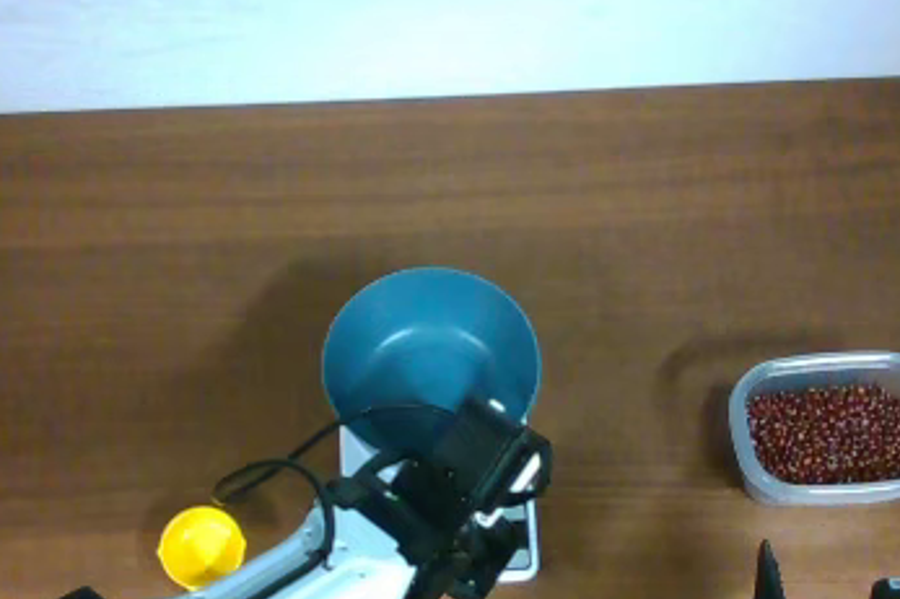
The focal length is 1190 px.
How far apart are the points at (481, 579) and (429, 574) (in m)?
0.177
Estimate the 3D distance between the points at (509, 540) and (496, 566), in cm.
2.0
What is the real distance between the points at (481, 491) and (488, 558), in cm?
11.8
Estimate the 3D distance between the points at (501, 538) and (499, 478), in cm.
11.0
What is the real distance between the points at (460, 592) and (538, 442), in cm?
15.2
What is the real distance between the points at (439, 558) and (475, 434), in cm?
8.9
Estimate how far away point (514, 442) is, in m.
0.710
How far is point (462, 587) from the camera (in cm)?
82.4
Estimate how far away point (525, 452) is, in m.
0.719
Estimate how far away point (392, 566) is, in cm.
60.9
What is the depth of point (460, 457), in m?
0.700
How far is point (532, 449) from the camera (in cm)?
72.2
